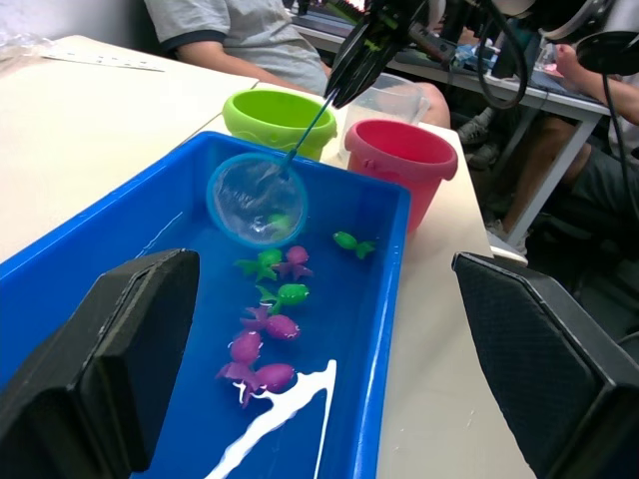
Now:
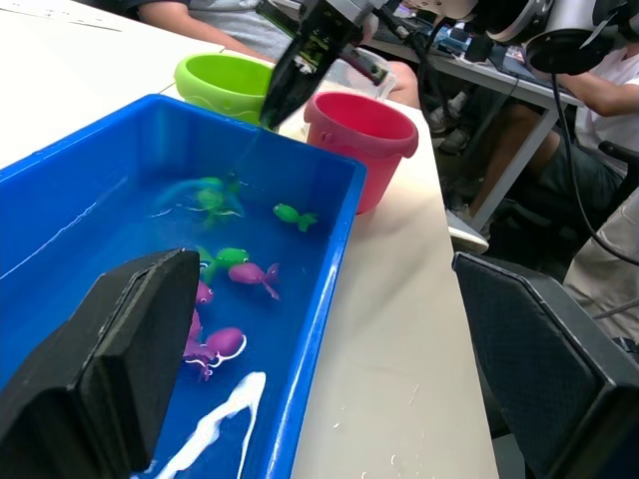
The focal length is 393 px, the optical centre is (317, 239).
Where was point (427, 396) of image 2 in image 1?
[486, 419]
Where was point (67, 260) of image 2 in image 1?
hidden
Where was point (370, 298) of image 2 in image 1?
[420, 320]
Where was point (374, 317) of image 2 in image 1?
[426, 339]
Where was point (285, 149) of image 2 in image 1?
[331, 178]
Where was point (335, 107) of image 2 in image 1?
[375, 134]
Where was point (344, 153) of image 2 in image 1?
[387, 178]
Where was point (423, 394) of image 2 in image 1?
[481, 417]
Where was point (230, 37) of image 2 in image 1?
[262, 70]
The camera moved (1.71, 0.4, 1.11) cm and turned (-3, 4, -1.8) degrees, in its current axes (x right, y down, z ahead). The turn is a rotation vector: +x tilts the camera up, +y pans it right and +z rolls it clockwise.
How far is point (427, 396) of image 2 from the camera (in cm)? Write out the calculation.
In image 1: (486, 419)
Lens distortion: small
Corrected for the turn = (486, 419) rotated by (3, -4, 1.8) degrees = (446, 395)
Parallax in x = 446 − 427 = 19 px
Pixels from centre = 446 − 317 = 129 px
Depth = (focal length × move right − pixels from centre × move ahead) / parallax = (393 × 1.71 − 129 × 1.11) / 19 = (672.03 − 143.19) / 19 = 528.84 / 19 = 27.8 cm
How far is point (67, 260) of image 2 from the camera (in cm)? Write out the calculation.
In image 1: hidden, so can't triangulate
Estimated depth ≈ 25.7 cm
